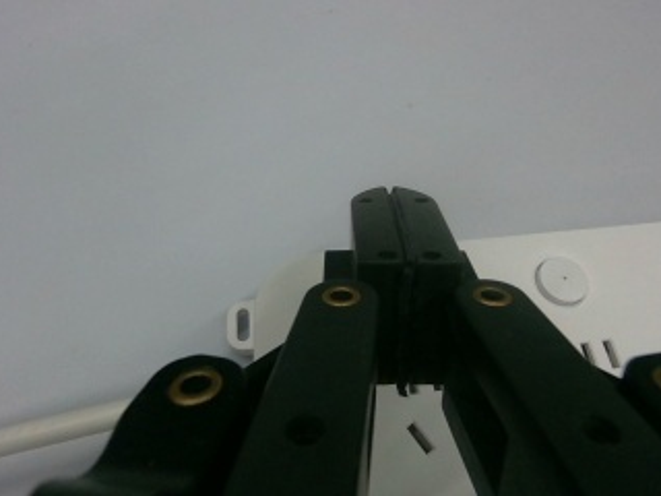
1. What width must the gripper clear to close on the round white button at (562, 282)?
15 millimetres
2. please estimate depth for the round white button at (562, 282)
132 millimetres
